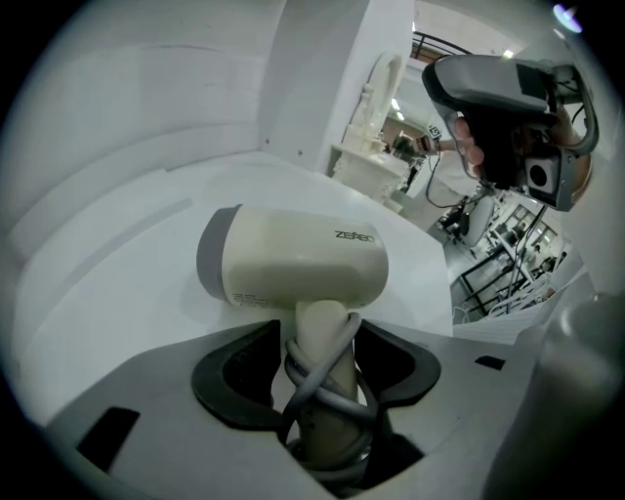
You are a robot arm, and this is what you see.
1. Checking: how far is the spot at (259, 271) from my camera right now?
Somewhere near 7.3 centimeters.
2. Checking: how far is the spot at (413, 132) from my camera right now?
Somewhere near 356.0 centimeters.
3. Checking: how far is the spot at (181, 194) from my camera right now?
Somewhere near 18.5 centimeters.
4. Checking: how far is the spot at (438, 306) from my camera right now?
Somewhere near 15.7 centimeters.
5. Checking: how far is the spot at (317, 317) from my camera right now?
Somewhere near 7.5 centimeters.
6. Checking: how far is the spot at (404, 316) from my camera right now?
Somewhere near 13.9 centimeters.
